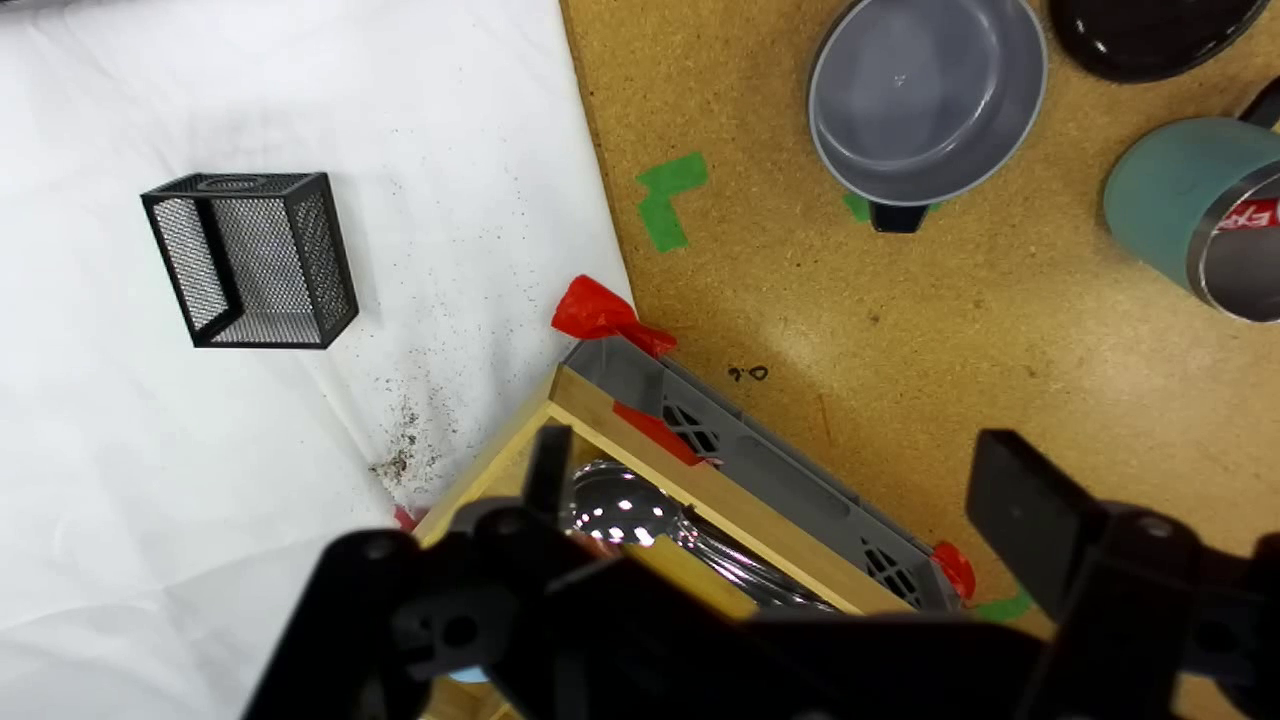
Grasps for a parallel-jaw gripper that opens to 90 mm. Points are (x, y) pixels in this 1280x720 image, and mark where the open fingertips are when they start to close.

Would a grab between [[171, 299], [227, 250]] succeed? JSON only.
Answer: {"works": true}

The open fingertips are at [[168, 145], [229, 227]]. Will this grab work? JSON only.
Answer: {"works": true}

